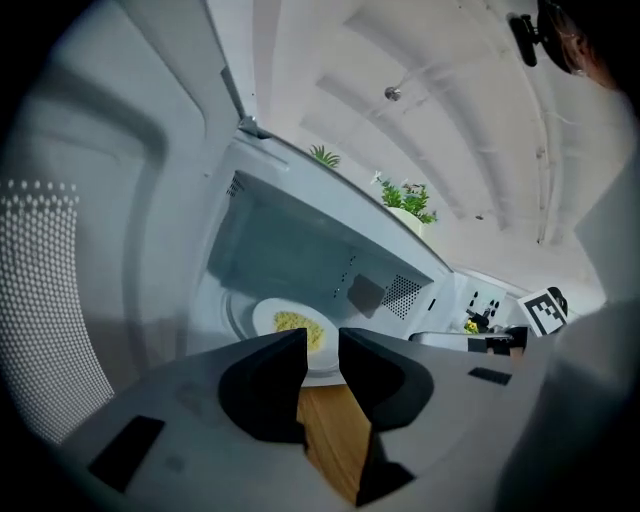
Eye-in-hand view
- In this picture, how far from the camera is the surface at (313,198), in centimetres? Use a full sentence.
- Along the camera's viewing axis, the surface at (313,198) is 10.8 centimetres out.
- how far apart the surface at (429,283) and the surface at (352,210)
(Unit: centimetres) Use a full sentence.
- The vector from the surface at (429,283) to the surface at (352,210) has a length of 18.4 centimetres.
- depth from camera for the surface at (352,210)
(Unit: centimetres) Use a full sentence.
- Looking through the camera, the surface at (352,210) is about 12.0 centimetres away.
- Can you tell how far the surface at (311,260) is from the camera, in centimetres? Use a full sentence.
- The distance between the lens and the surface at (311,260) is 39.2 centimetres.
